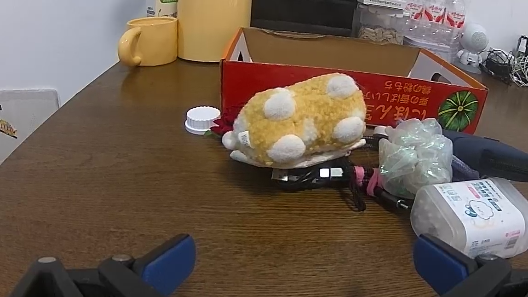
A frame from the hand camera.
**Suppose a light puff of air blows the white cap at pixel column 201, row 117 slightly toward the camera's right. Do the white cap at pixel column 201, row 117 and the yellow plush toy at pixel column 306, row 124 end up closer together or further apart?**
Closer together.

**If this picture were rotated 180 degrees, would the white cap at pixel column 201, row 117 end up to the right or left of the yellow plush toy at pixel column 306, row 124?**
Right.

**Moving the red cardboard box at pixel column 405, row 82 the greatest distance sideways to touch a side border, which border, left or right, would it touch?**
Left.

